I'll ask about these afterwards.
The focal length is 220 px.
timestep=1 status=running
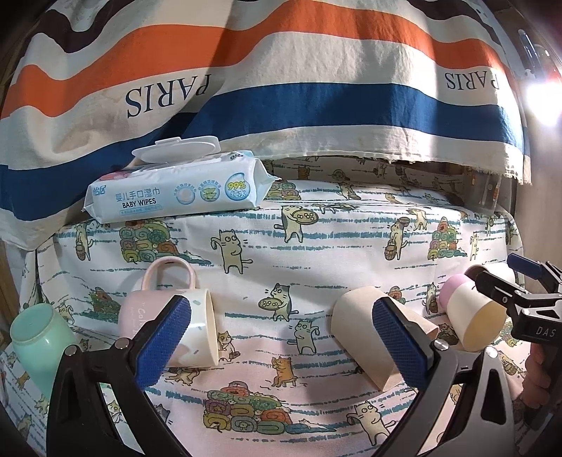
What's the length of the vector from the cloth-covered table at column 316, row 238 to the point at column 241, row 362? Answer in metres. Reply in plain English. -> The distance from the cloth-covered table at column 316, row 238 to the point at column 241, row 362 is 0.15 m.
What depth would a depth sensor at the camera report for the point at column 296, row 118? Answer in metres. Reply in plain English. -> Measured from the camera, the point at column 296, row 118 is 0.26 m away.
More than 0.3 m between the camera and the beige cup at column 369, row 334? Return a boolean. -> false
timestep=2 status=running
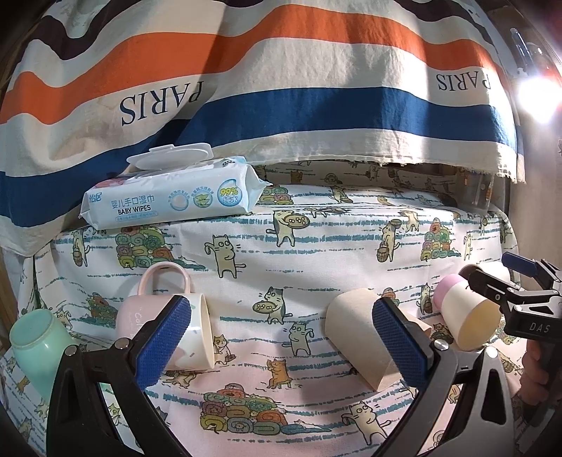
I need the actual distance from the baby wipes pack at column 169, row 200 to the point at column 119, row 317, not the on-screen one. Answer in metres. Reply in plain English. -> A straight line from the baby wipes pack at column 169, row 200 to the point at column 119, row 317 would be 0.13 m long.
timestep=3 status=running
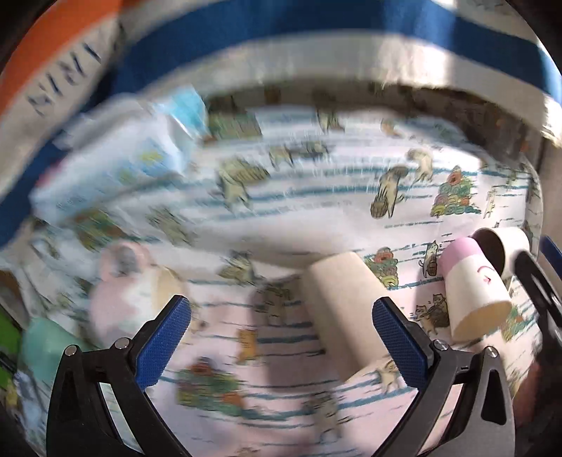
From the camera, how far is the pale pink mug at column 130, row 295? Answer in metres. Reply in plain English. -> The pale pink mug at column 130, row 295 is at a depth of 0.15 m.
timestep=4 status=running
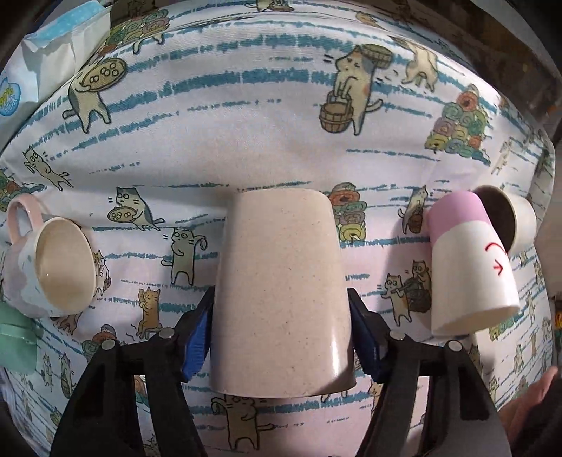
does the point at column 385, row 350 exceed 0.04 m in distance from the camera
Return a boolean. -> true
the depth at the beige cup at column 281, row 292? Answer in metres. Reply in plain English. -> In camera coordinates, the beige cup at column 281, row 292 has a depth of 0.09 m.
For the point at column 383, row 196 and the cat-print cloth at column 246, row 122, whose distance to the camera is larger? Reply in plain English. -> Of the point at column 383, row 196 and the cat-print cloth at column 246, row 122, the one farther from the camera is the point at column 383, row 196.
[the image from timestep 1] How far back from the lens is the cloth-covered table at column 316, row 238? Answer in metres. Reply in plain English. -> The distance from the camera to the cloth-covered table at column 316, row 238 is 0.23 m.
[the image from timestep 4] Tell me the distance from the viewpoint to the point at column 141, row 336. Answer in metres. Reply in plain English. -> The point at column 141, row 336 has a depth from the camera of 0.13 m.
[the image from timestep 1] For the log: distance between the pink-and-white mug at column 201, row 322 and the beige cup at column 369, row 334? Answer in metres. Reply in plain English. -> The 3D distance between the pink-and-white mug at column 201, row 322 and the beige cup at column 369, row 334 comes to 0.15 m.
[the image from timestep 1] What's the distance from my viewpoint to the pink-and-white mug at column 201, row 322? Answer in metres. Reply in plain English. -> By my estimate, the pink-and-white mug at column 201, row 322 is 0.16 m from the camera.
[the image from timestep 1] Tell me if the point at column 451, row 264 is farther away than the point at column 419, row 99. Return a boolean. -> true
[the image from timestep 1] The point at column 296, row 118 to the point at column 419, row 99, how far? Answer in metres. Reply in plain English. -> Straight-line distance, the point at column 296, row 118 to the point at column 419, row 99: 0.19 m.
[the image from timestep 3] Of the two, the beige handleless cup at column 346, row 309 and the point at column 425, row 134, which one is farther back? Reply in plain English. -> Depth comparison of the beige handleless cup at column 346, row 309 and the point at column 425, row 134: the farther is the point at column 425, row 134.
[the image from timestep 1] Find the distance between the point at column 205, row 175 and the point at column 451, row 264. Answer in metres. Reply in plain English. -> The estimated distance from the point at column 451, row 264 to the point at column 205, row 175 is 0.37 m.
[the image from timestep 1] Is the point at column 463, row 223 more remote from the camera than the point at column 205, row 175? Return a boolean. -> true
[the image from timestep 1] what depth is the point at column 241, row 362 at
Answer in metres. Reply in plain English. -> The point at column 241, row 362 is at a depth of 0.19 m.
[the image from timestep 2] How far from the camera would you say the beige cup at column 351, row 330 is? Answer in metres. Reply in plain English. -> The z-distance from the camera to the beige cup at column 351, row 330 is 0.19 m.
